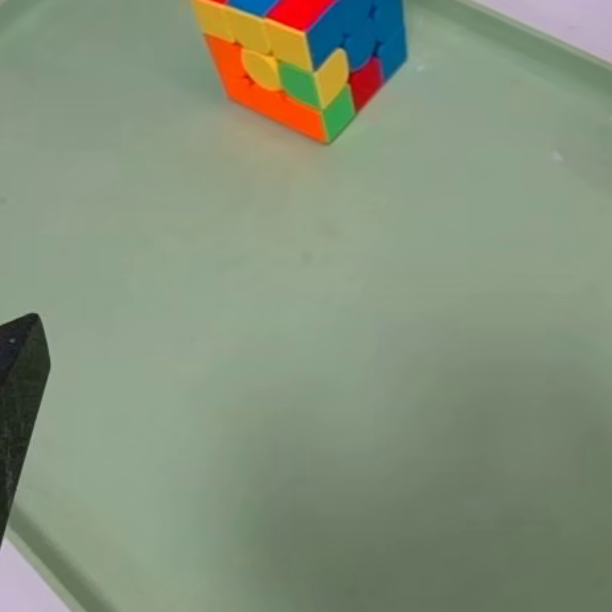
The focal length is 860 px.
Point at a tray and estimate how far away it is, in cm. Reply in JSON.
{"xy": [376, 520], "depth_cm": 26.3}
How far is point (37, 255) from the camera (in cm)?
33.9
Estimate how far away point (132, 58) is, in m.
0.38
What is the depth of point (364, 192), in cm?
32.3
